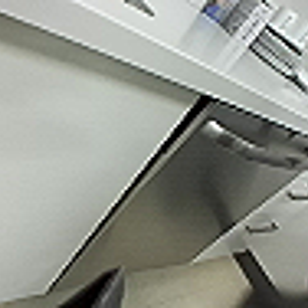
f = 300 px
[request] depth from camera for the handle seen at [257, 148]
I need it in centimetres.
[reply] I'd say 58.9 centimetres.
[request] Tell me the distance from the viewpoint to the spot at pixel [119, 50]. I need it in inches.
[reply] Depth: 12.9 inches.
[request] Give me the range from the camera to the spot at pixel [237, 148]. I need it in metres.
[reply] The depth is 0.570 metres.
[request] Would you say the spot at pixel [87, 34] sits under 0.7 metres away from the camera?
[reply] yes
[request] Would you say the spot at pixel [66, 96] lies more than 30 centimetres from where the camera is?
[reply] yes
